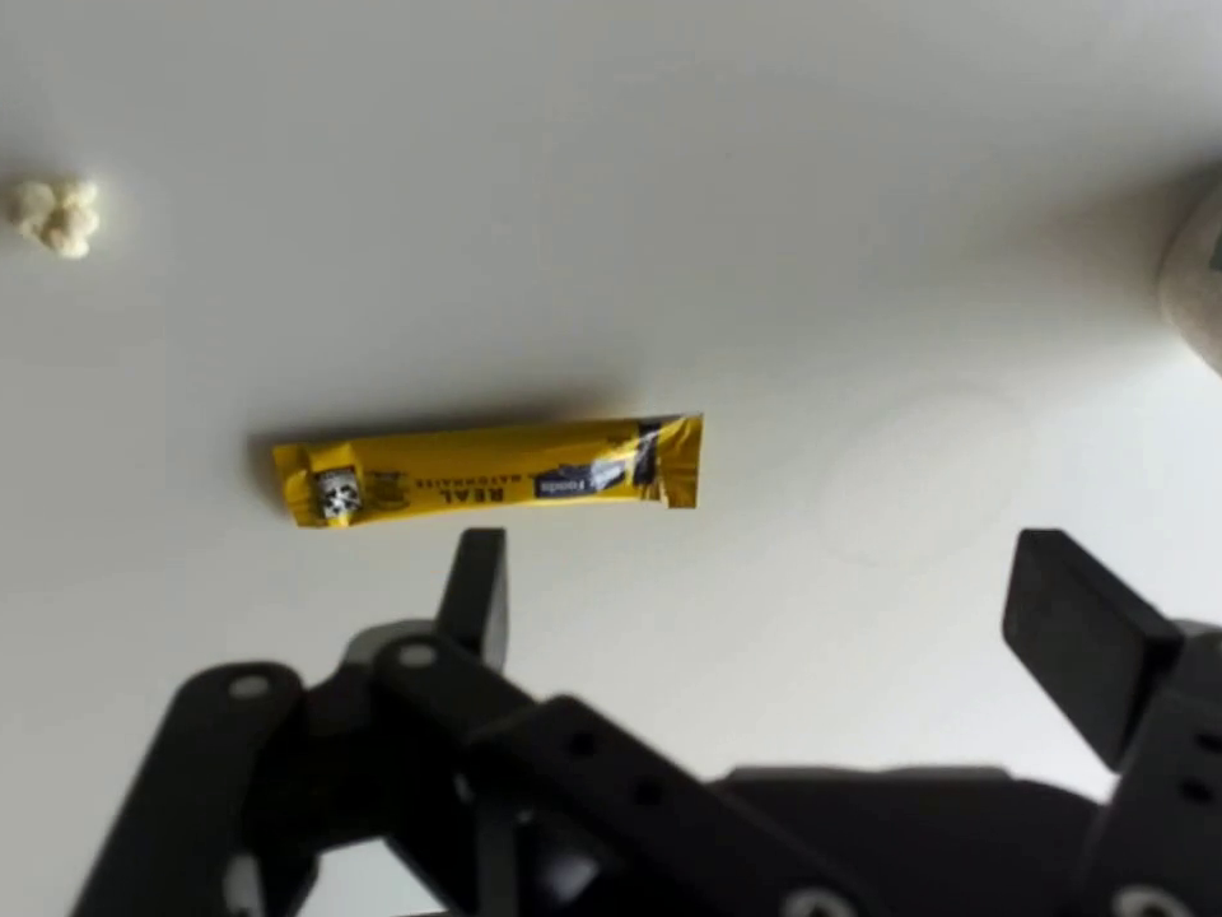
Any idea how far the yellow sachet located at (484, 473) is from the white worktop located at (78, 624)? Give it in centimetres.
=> approx. 12.6 cm
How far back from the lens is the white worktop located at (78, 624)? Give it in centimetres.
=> approx. 26.1 cm
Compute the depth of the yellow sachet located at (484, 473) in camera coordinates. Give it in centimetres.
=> approx. 23.7 cm
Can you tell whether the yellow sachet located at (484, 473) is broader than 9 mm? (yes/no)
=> yes
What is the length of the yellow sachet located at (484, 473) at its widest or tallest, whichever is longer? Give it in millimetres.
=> approx. 107 mm
